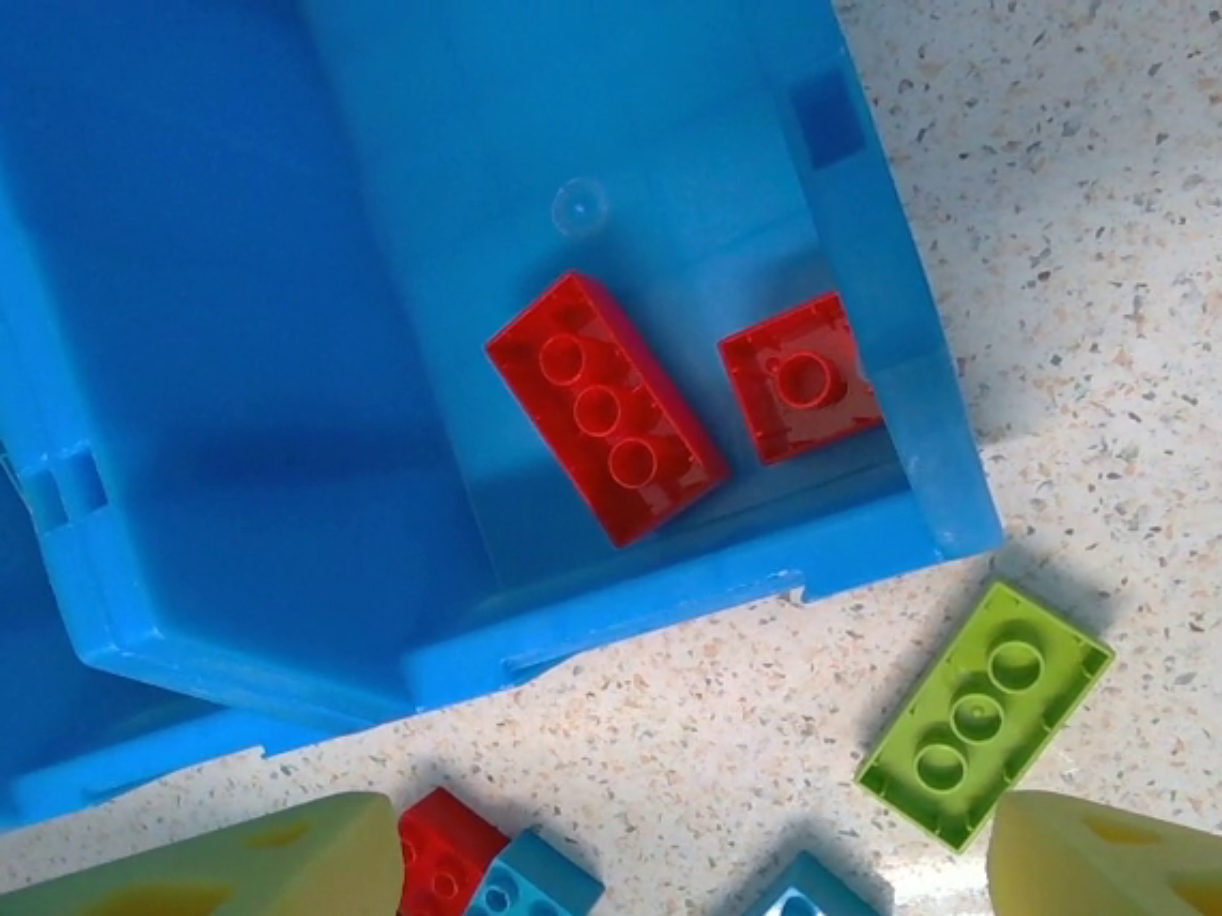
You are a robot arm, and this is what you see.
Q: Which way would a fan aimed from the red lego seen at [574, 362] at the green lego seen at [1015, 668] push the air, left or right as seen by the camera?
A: right
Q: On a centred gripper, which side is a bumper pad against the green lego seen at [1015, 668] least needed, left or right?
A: left
